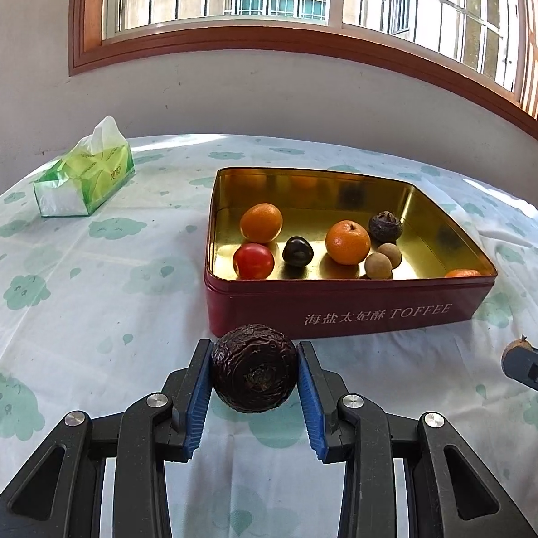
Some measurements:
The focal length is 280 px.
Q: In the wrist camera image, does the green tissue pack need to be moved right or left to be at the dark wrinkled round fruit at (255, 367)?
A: right
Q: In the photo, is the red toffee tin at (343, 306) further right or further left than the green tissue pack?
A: right
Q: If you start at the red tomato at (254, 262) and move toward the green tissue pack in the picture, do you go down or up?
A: up
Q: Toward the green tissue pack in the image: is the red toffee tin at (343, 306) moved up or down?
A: up
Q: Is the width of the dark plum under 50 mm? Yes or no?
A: Yes.
